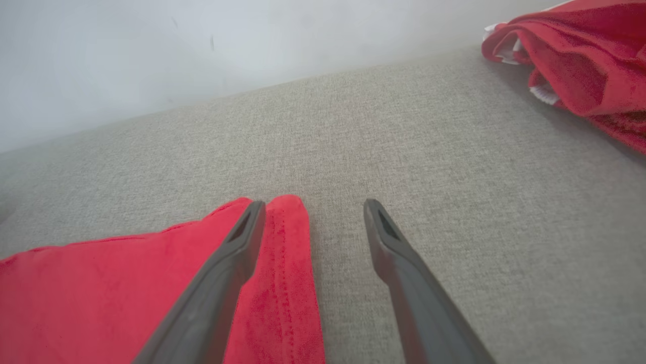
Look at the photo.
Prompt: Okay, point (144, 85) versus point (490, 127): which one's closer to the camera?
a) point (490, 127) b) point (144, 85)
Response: a

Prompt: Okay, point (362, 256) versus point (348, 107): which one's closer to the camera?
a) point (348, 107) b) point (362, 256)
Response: b

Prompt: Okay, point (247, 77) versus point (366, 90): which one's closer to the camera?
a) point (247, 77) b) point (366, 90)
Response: b

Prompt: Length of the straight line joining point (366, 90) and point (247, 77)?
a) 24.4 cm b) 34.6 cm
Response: a

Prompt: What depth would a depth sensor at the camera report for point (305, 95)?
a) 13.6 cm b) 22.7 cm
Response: b

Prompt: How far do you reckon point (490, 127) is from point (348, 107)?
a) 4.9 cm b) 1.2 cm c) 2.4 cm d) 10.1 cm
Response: d

